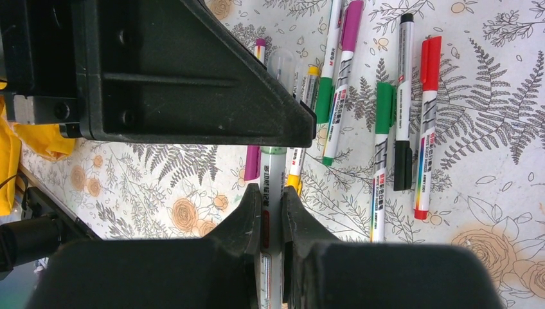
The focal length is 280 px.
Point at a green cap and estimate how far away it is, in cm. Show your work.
Position in the image: (385, 116)
Opposite edges: (384, 133), (387, 83)
Size in pixels = sqrt((387 - 384)**2 + (133 - 83)**2) = 50 px
True size ~ 4.0 cm
Distance from the camera = focal length * true size / size in pixels = 280 * 4.0 / 50 = 22.4 cm
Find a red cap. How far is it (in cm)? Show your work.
Position in the image: (432, 43)
Opposite edges: (429, 90), (431, 38)
Size in pixels = sqrt((431 - 429)**2 + (90 - 38)**2) = 52 px
True size ~ 3.9 cm
Distance from the camera = focal length * true size / size in pixels = 280 * 3.9 / 52 = 21.0 cm
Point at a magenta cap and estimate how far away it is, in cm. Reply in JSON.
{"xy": [351, 28], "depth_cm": 23.3}
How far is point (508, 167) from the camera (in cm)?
19.9
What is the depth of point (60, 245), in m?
0.421
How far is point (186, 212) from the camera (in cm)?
32.9
